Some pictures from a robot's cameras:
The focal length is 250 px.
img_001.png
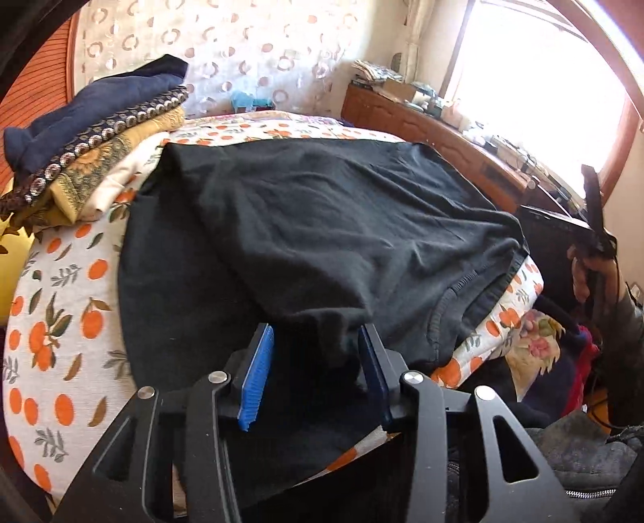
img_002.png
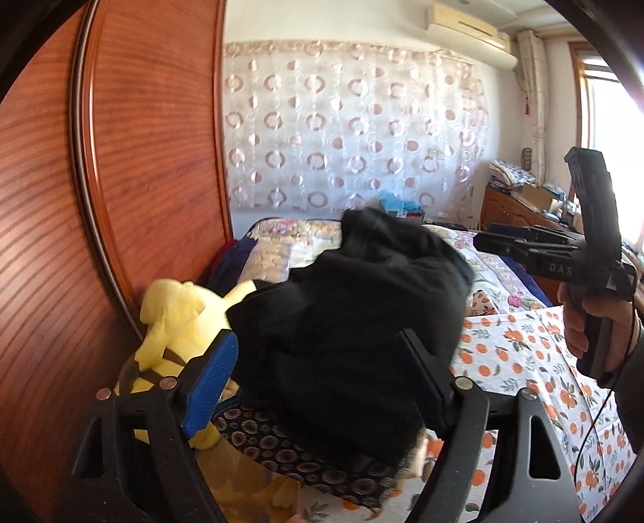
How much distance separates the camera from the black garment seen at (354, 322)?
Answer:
Around 0.164 m.
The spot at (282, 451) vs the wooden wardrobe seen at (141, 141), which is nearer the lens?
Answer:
The nearer one is the spot at (282, 451).
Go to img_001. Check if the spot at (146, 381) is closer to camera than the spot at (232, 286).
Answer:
Yes
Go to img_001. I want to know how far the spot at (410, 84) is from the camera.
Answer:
1.531 m.
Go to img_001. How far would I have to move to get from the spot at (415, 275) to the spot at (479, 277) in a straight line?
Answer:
About 0.091 m, straight-line.
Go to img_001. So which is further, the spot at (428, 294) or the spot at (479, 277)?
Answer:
Looks like the spot at (479, 277).
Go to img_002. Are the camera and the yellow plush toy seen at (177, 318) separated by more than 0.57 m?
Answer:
No
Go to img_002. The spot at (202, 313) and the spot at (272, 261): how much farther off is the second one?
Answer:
It's 0.483 m farther away.
